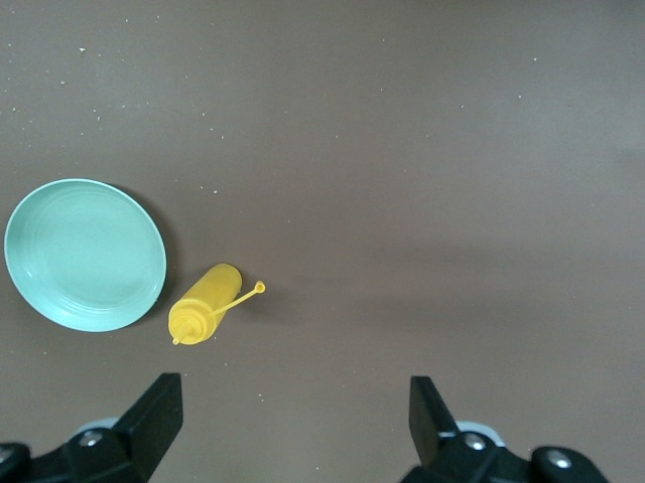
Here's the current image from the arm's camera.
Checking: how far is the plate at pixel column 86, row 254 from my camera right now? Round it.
20 inches from the camera.

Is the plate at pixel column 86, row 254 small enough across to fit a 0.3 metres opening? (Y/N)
Y.

